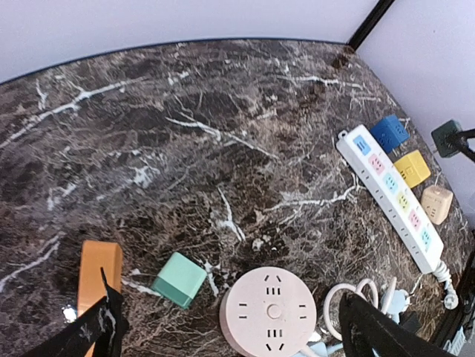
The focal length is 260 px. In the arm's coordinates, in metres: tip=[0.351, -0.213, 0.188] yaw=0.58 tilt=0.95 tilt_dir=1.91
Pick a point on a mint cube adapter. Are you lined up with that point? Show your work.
Mint cube adapter: pixel (179, 280)
Where the gripper would land if it went straight down: (185, 309)
Error right in the picture ≈ -0.007 m
Error up in the picture ≈ 0.027 m
Picture right, in the arm's axes = (cos(yaw), sin(yaw)) = (cos(0.58), sin(0.58)) = (0.836, 0.548)
Picture up, in the arm's axes = (-sin(yaw), cos(yaw)) = (-0.548, 0.836)
Move = error right * picture right + error up * picture up = -0.007 * (0.836, 0.548) + 0.027 * (-0.548, 0.836) = (-0.021, 0.019) m
New position = tip + move = (0.351, -0.213) + (-0.021, 0.019) = (0.330, -0.194) m
Length of the move = sqrt((-0.021)^2 + 0.019^2) = 0.028 m
Lined up (within 0.02 m)? 0.028 >= 0.02, so no
